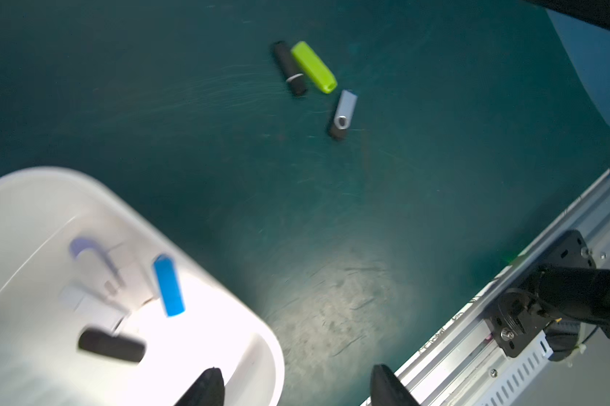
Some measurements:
What do the fingertips have to move, sideways, up/down and forward/back, to reach the white storage box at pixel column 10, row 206?
A: 0.198 meters to the left, 0.022 meters up and 0.092 meters forward
B: 0.198 meters to the right, 0.022 meters down and 0.092 meters forward
C: 0.198 meters to the right, 0.022 meters up and 0.092 meters forward
D: 0.198 meters to the left, 0.022 meters down and 0.092 meters forward
Answer: A
Q: lateral offset of the black flash drive at pixel column 112, row 345 from the end effector's fingertips.
A: 0.168 meters to the left
B: 0.168 meters to the right
Answer: A
Quick one: lateral offset from the jaws to the blue flash drive at pixel column 168, row 284?
A: 0.123 meters to the right
B: 0.123 meters to the left
Answer: B
Relative to the gripper, how far over to the left or right is the blurred white flash drive at pixel column 97, row 274?
A: 0.182 meters to the right
B: 0.182 meters to the left
Answer: B
